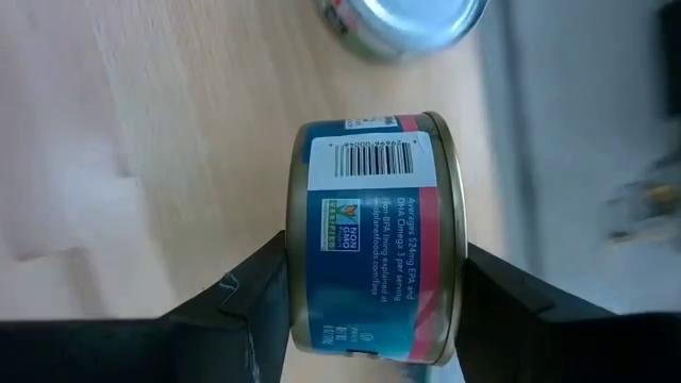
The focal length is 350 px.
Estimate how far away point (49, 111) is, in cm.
25.4
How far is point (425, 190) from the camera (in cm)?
8.5
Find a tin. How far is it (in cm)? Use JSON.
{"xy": [377, 240], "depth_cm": 8.4}
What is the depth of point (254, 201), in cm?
16.9
